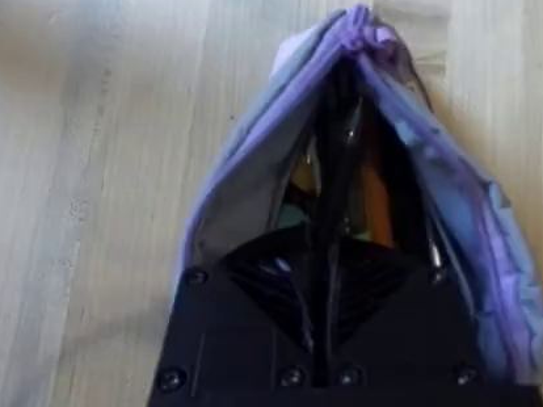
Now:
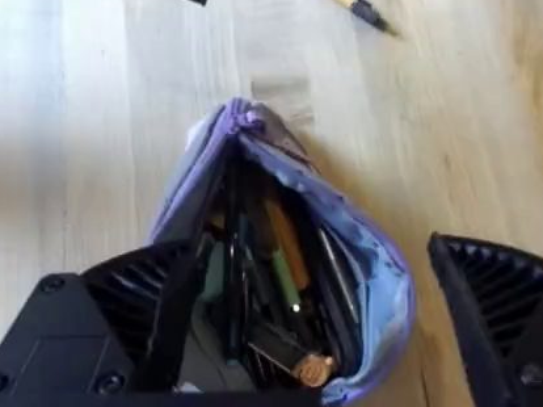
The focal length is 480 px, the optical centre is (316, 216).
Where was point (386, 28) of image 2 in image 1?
out of view
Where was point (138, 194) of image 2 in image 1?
[196, 113]
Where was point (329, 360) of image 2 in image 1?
hidden
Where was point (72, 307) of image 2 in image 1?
on the gripper
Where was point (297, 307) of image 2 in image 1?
hidden
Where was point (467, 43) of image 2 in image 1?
out of view
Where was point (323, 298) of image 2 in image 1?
hidden
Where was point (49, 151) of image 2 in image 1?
[97, 27]
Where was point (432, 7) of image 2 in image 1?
out of view
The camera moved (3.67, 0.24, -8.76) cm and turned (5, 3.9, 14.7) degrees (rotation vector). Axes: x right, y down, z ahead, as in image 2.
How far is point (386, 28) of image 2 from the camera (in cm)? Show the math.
Match in image 1: out of view, so can't triangulate
Depth by eye ≈ 40.8 cm
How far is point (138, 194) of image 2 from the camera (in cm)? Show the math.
Match in image 1: (196, 113)
Lens distortion: small
With the camera's turn undone = (196, 113) rotated by (-5, -3.9, -14.7) degrees = (145, 192)
Shift in x = 145 - 138 = 7 px, too small to triangulate
Depth by eye ≈ 34.5 cm
